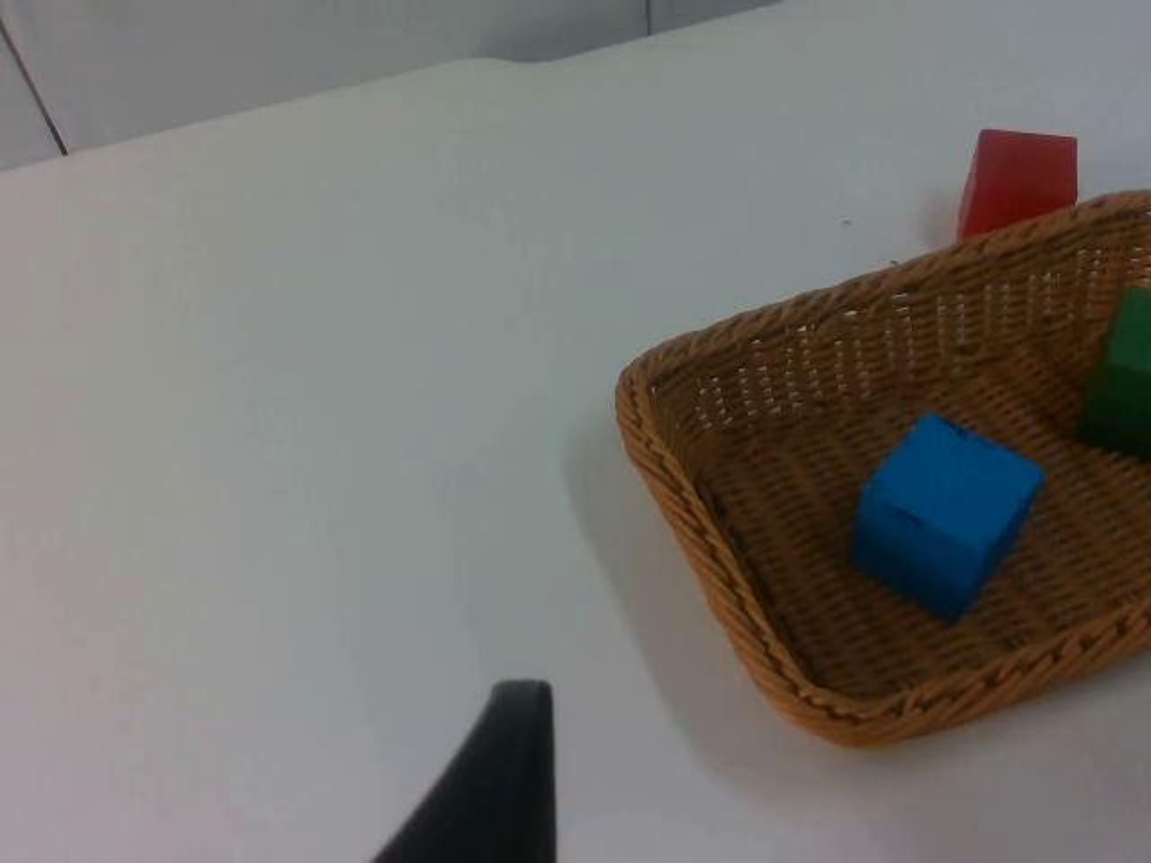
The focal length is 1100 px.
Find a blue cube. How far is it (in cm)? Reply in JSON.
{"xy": [945, 504], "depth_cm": 41.2}
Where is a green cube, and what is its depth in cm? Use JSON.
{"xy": [1117, 409], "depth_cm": 46.7}
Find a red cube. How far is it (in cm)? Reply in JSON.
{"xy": [1020, 178], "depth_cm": 55.1}
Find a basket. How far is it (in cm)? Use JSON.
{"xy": [761, 418], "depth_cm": 49.6}
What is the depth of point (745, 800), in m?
0.406
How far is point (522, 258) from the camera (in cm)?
61.4
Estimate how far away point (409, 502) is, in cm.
50.6
